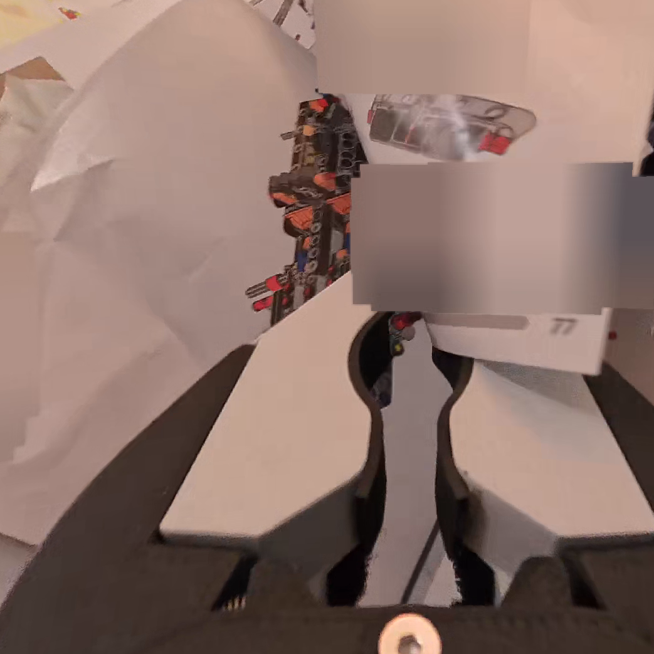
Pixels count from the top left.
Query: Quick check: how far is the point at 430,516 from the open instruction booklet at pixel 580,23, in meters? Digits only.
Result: 0.177
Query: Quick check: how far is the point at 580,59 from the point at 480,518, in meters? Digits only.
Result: 0.071
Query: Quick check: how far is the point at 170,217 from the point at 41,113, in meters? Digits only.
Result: 0.066
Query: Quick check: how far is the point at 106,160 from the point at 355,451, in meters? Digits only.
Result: 0.174
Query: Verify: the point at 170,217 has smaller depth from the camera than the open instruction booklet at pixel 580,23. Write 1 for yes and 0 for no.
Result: 0
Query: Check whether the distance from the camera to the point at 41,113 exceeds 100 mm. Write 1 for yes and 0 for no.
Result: 1
